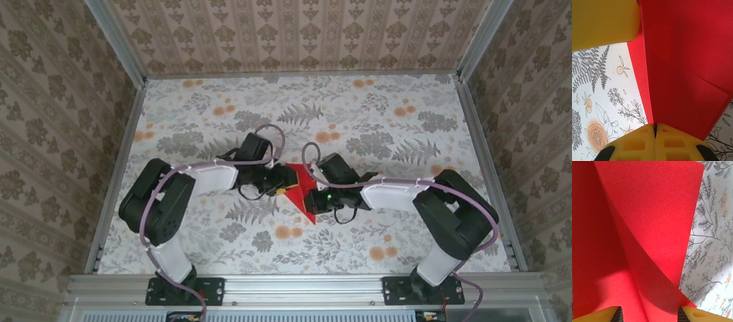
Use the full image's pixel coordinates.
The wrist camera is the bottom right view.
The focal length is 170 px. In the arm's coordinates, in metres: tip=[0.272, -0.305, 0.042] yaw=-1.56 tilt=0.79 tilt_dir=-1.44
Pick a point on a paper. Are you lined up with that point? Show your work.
Paper: pixel (637, 225)
Where the gripper would land if lowered vertically: (622, 294)
Gap right in the image ≈ 0.015 m
Gap up in the image ≈ 0.044 m
Image right, in the arm's axes = (cos(yaw), sin(yaw)) = (cos(-1.56), sin(-1.56)) = (0.011, -1.000)
Image up, in the arm's axes = (-sin(yaw), cos(yaw)) = (1.000, 0.011)
Move = gap right × image right + gap up × image up = 0.015 × (0.011, -1.000) + 0.044 × (1.000, 0.011) = (0.044, -0.015) m
New position = tip + move = (0.272, -0.305) + (0.044, -0.015) = (0.316, -0.320) m
Distance to move = √(0.044² + (-0.015)²) = 0.046 m
Lined up (within 0.02 m)? 0.046 ≥ 0.02, so no
